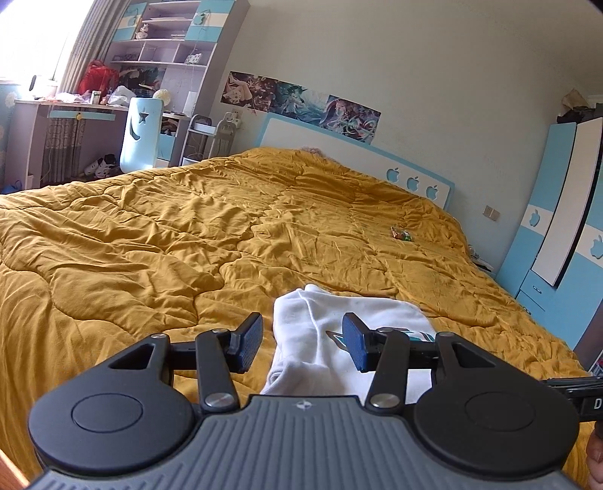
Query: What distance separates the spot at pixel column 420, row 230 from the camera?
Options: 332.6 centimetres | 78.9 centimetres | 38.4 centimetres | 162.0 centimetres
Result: 162.0 centimetres
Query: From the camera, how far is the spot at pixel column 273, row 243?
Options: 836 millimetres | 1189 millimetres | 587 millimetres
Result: 587 millimetres
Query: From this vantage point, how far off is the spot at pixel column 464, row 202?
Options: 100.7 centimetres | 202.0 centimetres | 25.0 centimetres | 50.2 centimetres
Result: 202.0 centimetres
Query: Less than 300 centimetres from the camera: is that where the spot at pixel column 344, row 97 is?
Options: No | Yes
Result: Yes
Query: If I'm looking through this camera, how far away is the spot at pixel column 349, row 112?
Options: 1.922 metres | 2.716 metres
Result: 1.922 metres
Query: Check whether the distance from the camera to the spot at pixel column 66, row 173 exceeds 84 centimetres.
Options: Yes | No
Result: Yes
